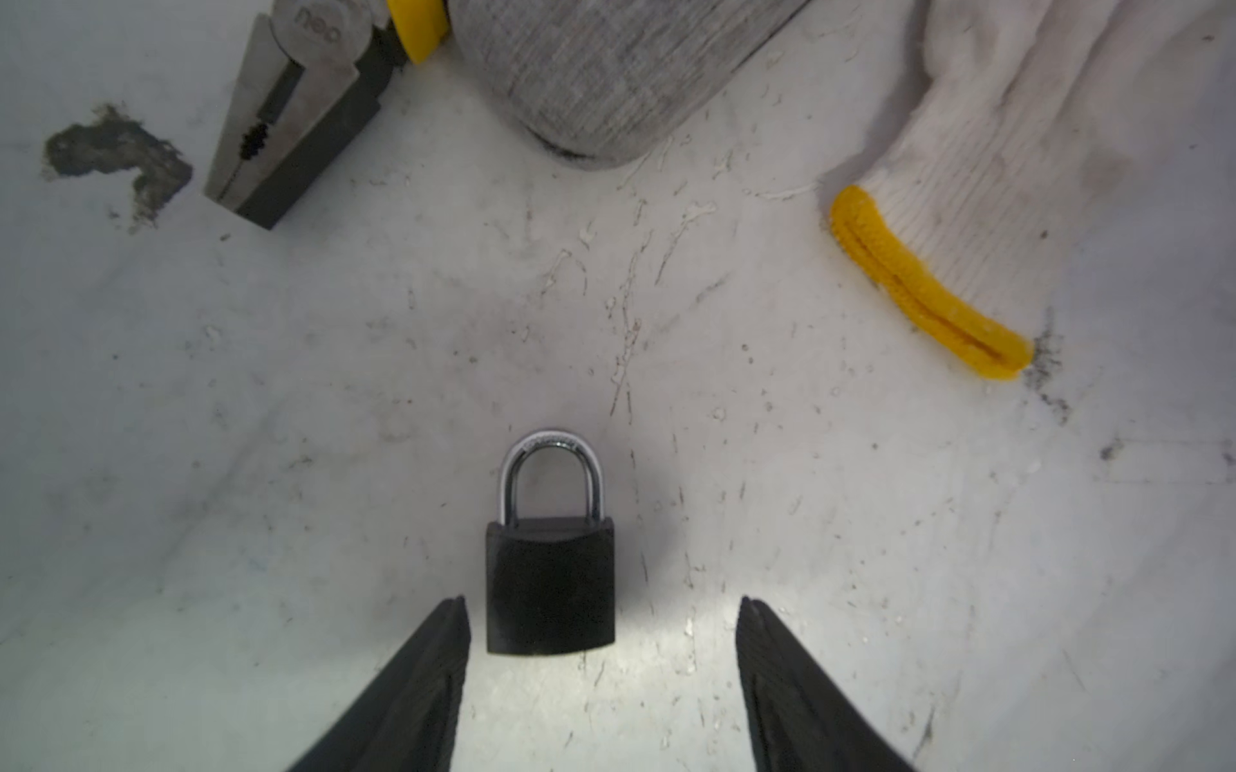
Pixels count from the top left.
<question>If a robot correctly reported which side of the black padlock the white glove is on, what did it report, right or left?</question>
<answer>right</answer>
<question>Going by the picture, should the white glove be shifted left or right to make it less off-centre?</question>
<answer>left</answer>
